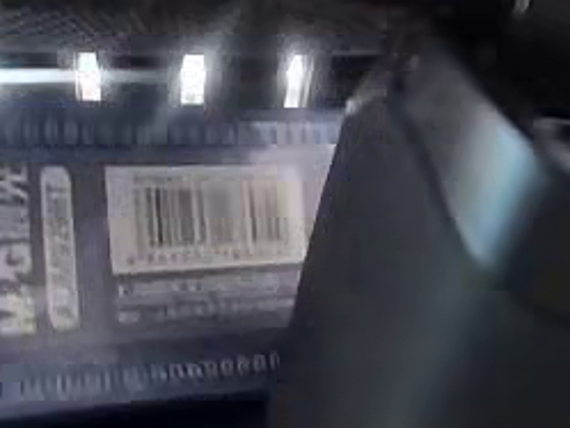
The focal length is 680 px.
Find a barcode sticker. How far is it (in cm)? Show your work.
Position in the image: (200, 225)
Endpoints: (204, 165), (209, 270)
Size in the image = sqrt((209 - 204)**2 + (270 - 165)**2) = 105 px
Actual size ~ 1.3 cm
Depth = focal length * actual size / size in the image = 680 * 1.3 / 105 = 8.4 cm
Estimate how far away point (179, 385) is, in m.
0.082
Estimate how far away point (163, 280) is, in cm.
8.4
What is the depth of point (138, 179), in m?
0.085
